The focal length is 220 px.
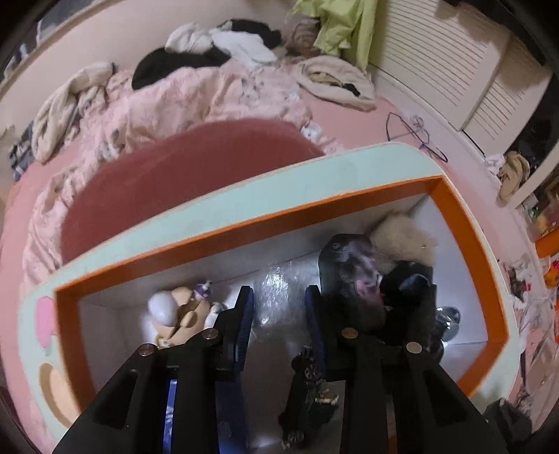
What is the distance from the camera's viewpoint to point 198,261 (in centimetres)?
9.5

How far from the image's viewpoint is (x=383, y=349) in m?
0.069

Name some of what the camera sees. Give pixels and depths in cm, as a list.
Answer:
- pink bed (353, 115): 56.3 cm

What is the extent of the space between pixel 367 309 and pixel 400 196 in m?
0.066

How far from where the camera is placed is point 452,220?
0.104 meters

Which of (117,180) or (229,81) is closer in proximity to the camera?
(117,180)

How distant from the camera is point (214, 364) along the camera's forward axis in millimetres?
65

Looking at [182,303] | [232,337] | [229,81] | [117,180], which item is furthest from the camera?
[229,81]

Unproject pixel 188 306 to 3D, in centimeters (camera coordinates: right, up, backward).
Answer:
(-4.8, -3.6, -10.3)

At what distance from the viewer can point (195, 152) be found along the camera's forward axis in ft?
0.641

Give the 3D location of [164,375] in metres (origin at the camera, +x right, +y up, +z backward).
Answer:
(-0.044, -0.053, -0.062)

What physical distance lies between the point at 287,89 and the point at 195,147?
1.697 ft

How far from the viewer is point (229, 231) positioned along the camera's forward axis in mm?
84

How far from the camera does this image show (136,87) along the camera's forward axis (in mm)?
530

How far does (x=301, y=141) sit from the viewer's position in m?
0.232

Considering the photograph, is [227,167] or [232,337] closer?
[232,337]

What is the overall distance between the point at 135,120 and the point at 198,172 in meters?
0.234

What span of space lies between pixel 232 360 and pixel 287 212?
0.199 ft
